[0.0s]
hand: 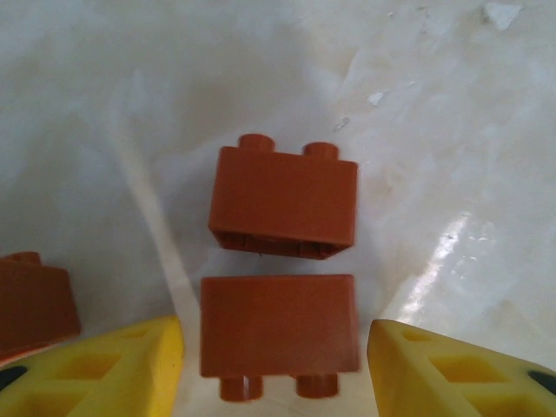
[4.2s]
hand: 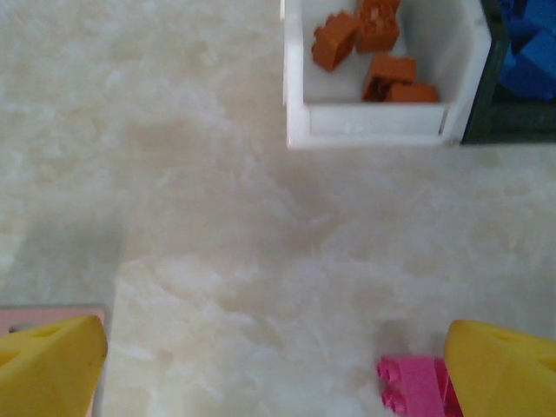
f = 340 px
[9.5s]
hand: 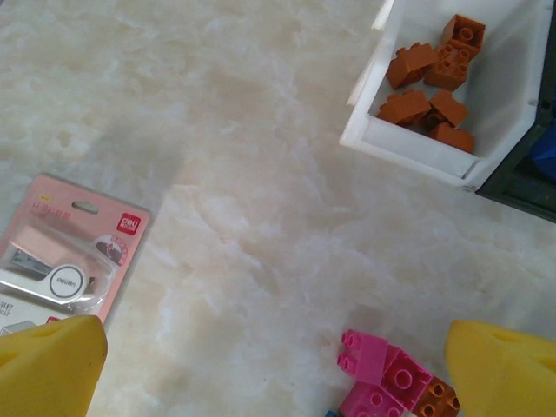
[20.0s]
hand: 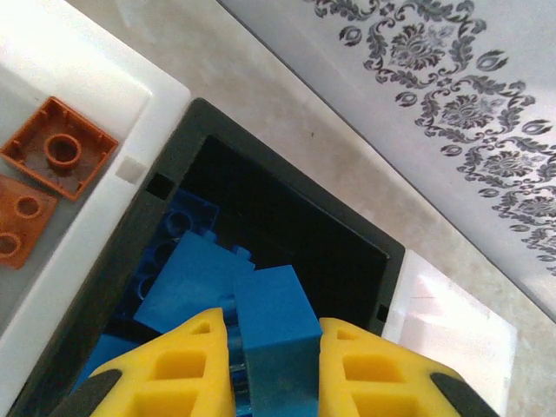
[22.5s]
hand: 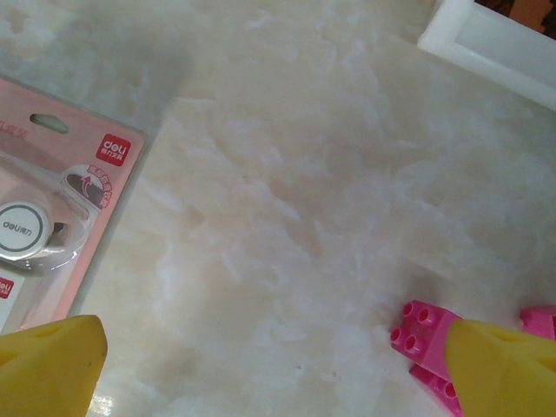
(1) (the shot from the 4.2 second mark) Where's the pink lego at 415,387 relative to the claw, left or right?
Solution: Right.
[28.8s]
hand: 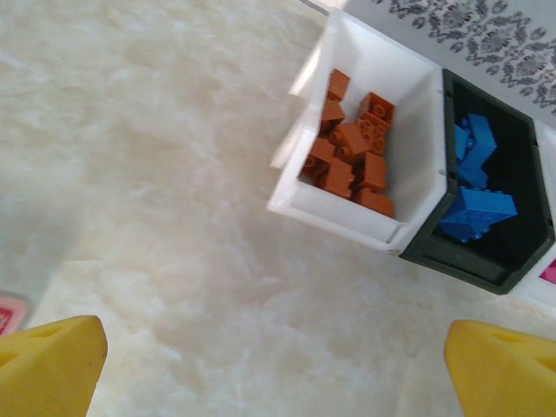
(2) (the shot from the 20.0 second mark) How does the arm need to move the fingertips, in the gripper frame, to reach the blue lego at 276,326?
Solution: Approximately 0.0 centimetres right, 1.4 centimetres up and 1.0 centimetres back.
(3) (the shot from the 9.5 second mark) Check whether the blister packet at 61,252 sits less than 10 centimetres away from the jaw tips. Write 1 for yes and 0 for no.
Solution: 0
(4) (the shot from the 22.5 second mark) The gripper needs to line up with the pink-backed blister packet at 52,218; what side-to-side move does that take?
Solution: About 10.4 centimetres left.
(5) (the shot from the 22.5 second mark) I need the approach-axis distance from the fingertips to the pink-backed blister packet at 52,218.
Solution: Approximately 7.0 centimetres.
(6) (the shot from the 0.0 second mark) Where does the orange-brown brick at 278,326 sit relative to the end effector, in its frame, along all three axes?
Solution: 0.1 centimetres right, 1.8 centimetres up and 1.5 centimetres back to reach the orange-brown brick at 278,326.
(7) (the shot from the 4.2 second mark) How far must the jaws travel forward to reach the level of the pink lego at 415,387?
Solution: Roughly 5.5 centimetres.
